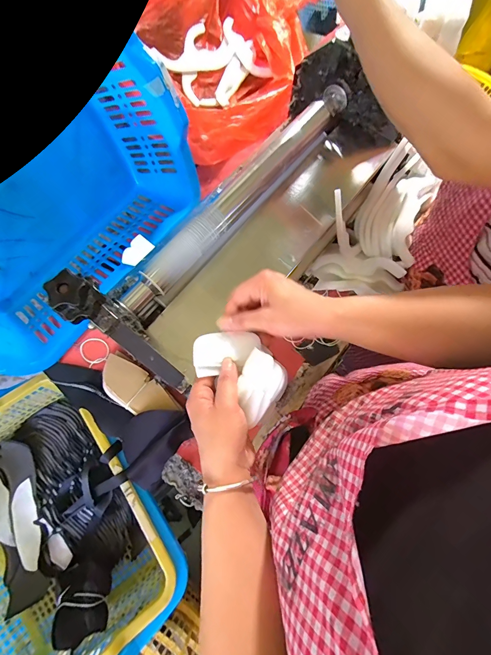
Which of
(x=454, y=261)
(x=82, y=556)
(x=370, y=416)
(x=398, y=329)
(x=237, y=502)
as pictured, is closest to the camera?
(x=370, y=416)

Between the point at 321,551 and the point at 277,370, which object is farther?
the point at 277,370

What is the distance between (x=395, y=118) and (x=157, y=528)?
70.3 centimetres

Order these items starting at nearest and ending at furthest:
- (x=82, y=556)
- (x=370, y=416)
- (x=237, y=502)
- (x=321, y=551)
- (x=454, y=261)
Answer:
(x=321, y=551), (x=370, y=416), (x=237, y=502), (x=454, y=261), (x=82, y=556)

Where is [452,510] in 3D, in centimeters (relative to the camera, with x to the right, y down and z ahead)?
(10.5, 9.3, 16.1)

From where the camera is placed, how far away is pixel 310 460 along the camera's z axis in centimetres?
31.4

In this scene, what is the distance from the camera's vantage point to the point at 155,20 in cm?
64.9

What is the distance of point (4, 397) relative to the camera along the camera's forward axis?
0.618m

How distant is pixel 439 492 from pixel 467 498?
1.3 centimetres

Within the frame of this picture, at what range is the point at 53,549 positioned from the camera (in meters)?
0.635

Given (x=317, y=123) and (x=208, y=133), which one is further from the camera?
(x=208, y=133)

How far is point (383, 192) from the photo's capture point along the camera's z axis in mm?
531

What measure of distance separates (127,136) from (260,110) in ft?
0.884

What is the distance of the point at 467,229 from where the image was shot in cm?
43.3

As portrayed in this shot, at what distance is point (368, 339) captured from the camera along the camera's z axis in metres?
0.335

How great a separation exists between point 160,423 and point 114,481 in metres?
0.164

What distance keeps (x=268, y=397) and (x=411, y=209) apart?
0.456 m

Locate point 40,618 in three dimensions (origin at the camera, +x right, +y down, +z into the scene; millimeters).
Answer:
(-402, 571, 617)

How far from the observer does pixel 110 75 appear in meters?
0.526

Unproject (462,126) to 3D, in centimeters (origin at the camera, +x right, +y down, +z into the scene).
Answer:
(19.1, -17.7, 27.7)

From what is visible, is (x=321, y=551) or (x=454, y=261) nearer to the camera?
(x=321, y=551)

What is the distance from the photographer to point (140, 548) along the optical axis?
66.8 centimetres

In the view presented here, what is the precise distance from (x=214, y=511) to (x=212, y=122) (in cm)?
65.4
